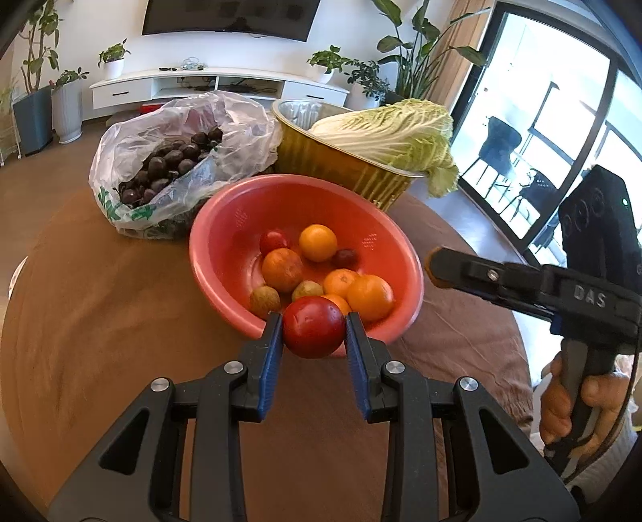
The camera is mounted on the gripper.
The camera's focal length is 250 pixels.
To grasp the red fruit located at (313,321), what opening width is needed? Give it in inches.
1.1 inches
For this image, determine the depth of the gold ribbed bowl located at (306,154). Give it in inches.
10.7 inches
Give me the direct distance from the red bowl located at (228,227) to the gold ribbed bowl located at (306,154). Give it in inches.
5.2 inches
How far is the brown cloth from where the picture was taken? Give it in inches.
6.0 inches
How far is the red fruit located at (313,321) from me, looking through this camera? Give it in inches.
4.2 inches
